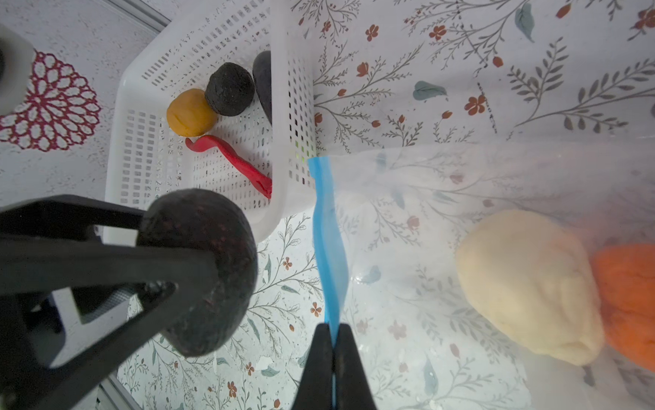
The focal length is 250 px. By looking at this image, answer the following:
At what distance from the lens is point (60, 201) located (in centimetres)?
12.6

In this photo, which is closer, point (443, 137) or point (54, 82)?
point (443, 137)

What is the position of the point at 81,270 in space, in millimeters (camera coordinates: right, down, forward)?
(-80, 20, 84)

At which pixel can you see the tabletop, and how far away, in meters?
(482, 55), 0.210 meters

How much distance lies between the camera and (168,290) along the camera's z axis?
0.337 feet

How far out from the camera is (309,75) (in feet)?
0.969

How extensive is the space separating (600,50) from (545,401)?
0.773 ft

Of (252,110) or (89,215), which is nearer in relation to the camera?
(89,215)

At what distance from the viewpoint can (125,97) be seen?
39.2 centimetres

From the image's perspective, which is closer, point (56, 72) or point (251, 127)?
point (251, 127)

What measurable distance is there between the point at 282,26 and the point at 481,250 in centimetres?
22.3

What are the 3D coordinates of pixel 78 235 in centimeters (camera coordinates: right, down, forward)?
(-12.8, 1.5, 13.3)

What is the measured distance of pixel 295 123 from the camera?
24.0cm

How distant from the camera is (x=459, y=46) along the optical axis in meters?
0.221

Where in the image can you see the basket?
[292,113]

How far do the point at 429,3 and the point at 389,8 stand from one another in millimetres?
43

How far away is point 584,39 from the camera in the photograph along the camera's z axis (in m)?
0.173

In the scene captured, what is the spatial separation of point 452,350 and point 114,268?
9.14 inches

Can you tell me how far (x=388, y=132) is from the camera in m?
0.252
